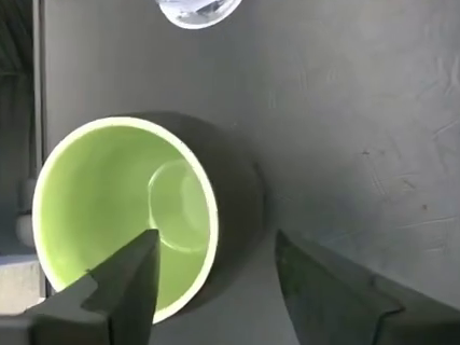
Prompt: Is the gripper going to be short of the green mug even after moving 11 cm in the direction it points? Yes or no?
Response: no

